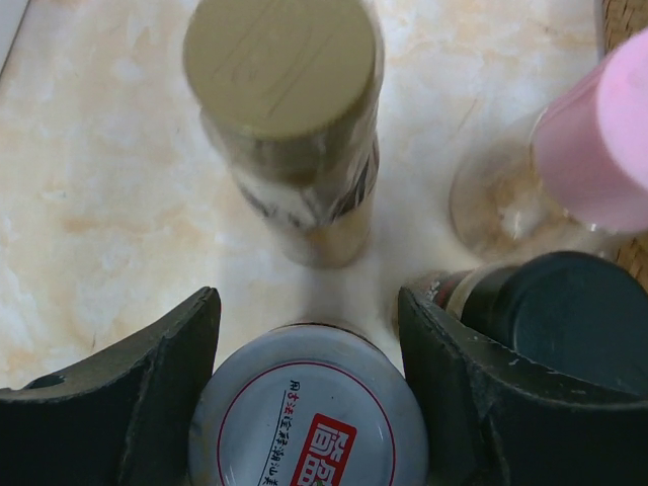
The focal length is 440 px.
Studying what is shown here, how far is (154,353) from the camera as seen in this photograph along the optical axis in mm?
88

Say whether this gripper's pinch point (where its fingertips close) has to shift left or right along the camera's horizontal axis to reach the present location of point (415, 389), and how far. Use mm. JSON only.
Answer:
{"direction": "right", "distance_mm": 32}

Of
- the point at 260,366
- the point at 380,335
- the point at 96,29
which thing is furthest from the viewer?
the point at 96,29

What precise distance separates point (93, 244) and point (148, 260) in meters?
0.030

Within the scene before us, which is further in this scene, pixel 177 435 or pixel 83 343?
pixel 83 343

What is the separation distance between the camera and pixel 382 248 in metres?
0.210

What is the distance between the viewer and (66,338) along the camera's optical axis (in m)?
0.209

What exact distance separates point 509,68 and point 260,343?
7.52 inches

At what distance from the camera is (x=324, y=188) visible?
0.081m

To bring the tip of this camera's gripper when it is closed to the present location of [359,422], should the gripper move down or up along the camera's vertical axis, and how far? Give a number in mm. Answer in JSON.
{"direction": "down", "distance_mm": 23}

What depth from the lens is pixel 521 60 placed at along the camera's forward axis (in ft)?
0.721

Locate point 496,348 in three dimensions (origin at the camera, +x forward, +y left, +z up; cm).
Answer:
(9.5, -3.7, -2.3)

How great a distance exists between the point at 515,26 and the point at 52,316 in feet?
0.897

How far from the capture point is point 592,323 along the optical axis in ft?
0.327

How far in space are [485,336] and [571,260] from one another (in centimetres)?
2.7

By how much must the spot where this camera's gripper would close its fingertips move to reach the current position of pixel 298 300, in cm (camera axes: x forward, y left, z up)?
(5.9, 0.7, -0.8)

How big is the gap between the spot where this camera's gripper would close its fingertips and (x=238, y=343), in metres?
0.073

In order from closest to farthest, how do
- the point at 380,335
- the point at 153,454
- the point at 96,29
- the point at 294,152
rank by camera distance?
1. the point at 294,152
2. the point at 153,454
3. the point at 380,335
4. the point at 96,29

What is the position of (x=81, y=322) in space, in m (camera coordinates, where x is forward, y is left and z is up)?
(0.210, 0.119, -0.039)

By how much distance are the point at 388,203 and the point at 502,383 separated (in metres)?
0.145

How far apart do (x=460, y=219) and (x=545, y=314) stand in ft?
0.363

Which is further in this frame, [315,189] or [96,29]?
[96,29]

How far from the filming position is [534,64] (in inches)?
8.63

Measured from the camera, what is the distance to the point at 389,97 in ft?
0.720

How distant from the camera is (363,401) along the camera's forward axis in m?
0.104

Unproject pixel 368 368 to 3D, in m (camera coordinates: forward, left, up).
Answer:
(0.106, -0.011, -0.030)

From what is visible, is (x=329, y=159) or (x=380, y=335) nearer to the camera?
(x=329, y=159)
